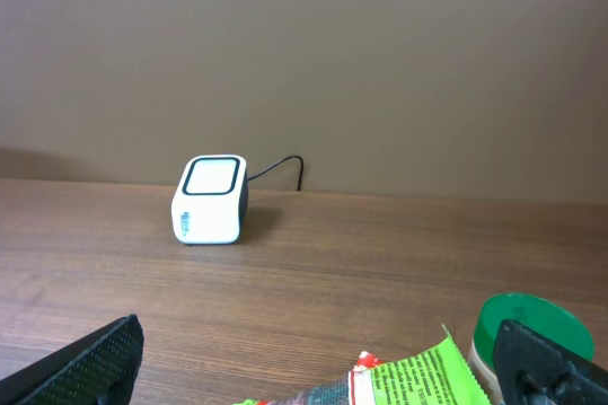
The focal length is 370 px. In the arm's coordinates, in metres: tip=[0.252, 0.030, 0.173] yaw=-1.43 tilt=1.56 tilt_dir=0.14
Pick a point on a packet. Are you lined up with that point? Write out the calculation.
Packet: at (428, 379)
Spot straight below the gripper: below the image
Error right in the image: about 0.069 m
Error up in the image: about 0.092 m
Image right, in the arm's axes = (cos(yaw), sin(yaw)) = (cos(-1.43), sin(-1.43)) = (0.140, -0.990)
Image up, in the arm's axes = (-sin(yaw), cos(yaw)) = (0.990, 0.140)
Move = error right * image right + error up * image up = 0.069 * (0.140, -0.990) + 0.092 * (0.990, 0.140) = (0.101, -0.055) m
Target = tip + move = (0.252, 0.030) + (0.101, -0.055) = (0.353, -0.025) m
Length of the move = sqrt(0.101^2 + (-0.055)^2) = 0.115 m
Lined up (within 0.02 m)? 0.115 >= 0.02, so no
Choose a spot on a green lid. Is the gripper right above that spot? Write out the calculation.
Green lid: at (522, 308)
Spot straight below the gripper: below the image
Error right in the image: about 0.140 m
Error up in the image: about 0.127 m
Image right, in the arm's axes = (cos(yaw), sin(yaw)) = (cos(-1.43), sin(-1.43)) = (0.140, -0.990)
Image up, in the arm's axes = (-sin(yaw), cos(yaw)) = (0.990, 0.140)
Move = error right * image right + error up * image up = 0.140 * (0.140, -0.990) + 0.127 * (0.990, 0.140) = (0.145, -0.121) m
Target = tip + move = (0.252, 0.030) + (0.145, -0.121) = (0.397, -0.091) m
Length of the move = sqrt(0.145^2 + (-0.121)^2) = 0.189 m
Lined up (within 0.02 m)? 0.189 >= 0.02, so no
